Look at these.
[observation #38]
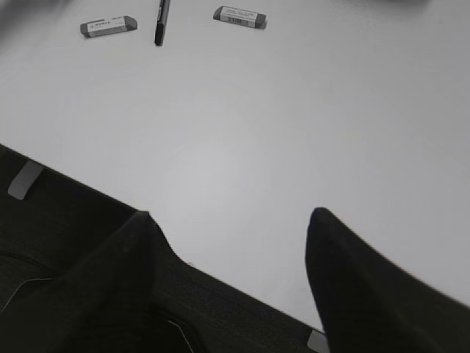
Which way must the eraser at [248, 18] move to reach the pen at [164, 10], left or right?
Left.
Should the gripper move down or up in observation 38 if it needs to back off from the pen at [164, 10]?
Down.
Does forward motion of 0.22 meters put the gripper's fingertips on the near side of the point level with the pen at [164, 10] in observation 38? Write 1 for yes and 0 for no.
1
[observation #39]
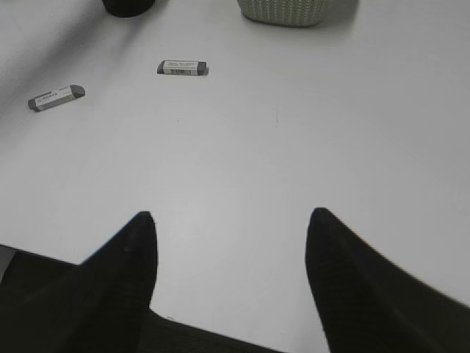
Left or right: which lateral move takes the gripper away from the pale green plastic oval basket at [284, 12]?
Left.
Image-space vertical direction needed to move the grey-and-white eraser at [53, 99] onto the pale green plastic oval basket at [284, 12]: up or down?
Up.
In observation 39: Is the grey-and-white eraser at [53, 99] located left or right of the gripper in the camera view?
Left.
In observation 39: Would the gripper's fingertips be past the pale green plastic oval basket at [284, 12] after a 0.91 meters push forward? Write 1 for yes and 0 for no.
1
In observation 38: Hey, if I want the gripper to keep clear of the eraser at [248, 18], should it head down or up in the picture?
Down.
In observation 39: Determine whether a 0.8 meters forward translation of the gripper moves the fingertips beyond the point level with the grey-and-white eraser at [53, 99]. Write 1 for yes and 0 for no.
1
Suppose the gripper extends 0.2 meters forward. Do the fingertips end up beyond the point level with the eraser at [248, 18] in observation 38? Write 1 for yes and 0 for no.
0
